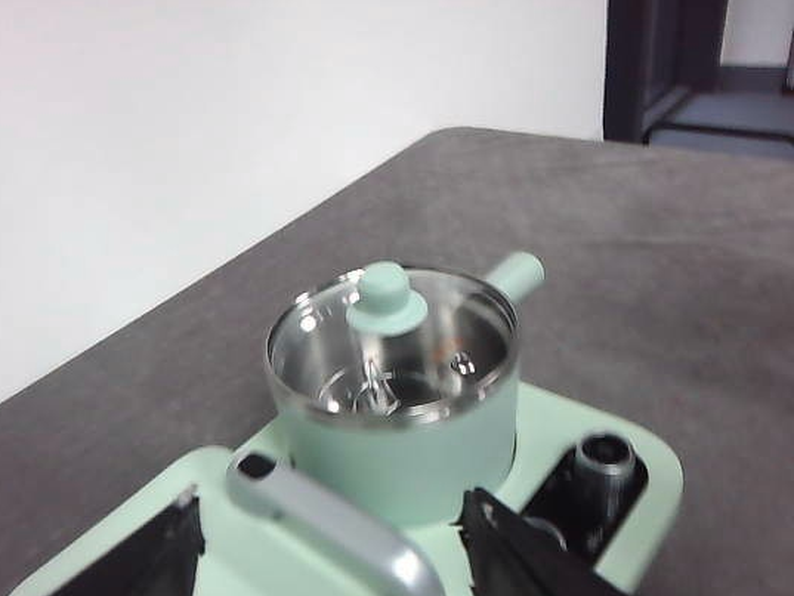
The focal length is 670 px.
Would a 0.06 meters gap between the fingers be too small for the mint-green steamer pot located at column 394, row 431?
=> yes
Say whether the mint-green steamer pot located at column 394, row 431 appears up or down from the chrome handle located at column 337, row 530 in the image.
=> up
